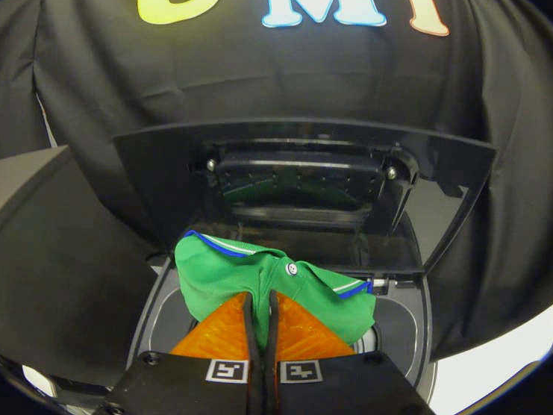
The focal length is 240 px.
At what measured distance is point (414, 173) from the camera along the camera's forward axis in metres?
0.181

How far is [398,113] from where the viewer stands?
64.6cm

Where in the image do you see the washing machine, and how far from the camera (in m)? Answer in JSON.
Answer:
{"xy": [406, 326], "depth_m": 0.234}

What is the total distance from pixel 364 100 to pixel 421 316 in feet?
2.171

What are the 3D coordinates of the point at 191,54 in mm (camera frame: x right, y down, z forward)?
(-253, -523, 543)

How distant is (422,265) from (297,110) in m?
0.584

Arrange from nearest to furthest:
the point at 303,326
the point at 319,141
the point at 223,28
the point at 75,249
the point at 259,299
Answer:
the point at 303,326 < the point at 259,299 < the point at 319,141 < the point at 75,249 < the point at 223,28

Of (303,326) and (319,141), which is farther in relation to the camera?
(319,141)

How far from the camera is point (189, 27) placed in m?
0.482

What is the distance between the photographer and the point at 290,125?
169 mm

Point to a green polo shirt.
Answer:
(230, 274)

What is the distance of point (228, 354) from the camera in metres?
0.078

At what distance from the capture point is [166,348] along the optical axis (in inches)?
9.99

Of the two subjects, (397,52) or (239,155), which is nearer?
(239,155)

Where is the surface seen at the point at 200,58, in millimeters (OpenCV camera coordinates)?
(-224, -505, 555)

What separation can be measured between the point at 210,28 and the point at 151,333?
2.755 ft

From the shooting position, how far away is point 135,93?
603 millimetres

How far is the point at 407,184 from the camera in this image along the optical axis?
0.192 metres

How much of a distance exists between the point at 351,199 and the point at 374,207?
0.087 feet
